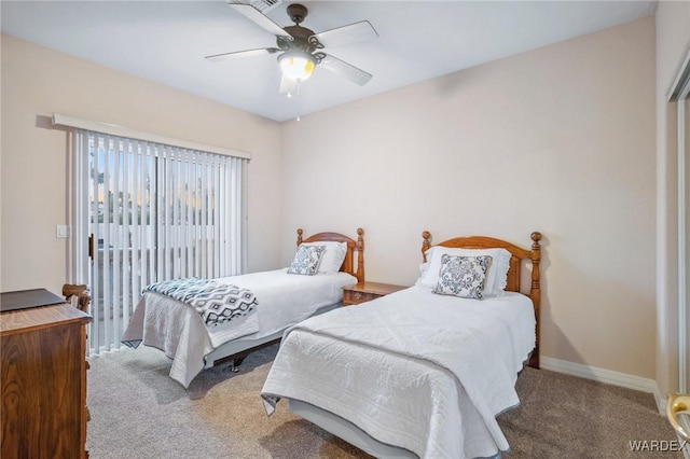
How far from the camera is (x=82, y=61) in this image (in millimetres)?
3023

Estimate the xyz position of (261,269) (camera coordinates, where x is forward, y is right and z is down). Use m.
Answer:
(4.61, -1.14, 0.55)

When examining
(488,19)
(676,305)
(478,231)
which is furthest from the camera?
(478,231)

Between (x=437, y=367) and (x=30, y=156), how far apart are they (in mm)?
3451

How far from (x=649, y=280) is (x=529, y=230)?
2.77 feet

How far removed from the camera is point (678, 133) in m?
2.05

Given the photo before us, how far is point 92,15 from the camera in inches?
94.7

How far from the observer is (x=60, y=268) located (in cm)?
293

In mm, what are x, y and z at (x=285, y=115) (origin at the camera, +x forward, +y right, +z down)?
(4578, -810, -1540)

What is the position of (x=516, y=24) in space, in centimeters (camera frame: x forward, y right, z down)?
(250, 127, -152)

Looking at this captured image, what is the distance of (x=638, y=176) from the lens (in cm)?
246

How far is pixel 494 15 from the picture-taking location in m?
2.39

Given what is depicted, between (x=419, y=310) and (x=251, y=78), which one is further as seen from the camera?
(x=251, y=78)

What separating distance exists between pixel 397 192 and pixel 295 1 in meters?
2.05

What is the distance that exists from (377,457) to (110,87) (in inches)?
147

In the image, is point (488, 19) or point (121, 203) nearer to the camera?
point (488, 19)

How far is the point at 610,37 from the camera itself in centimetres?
256

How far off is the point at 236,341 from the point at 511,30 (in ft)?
10.6

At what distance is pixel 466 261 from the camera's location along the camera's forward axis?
2785 millimetres

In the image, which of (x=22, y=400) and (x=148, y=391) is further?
(x=148, y=391)

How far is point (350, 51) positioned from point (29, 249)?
123 inches

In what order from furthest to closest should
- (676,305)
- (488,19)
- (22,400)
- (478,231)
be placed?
1. (478,231)
2. (488,19)
3. (676,305)
4. (22,400)

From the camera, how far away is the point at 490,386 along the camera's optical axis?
159 cm
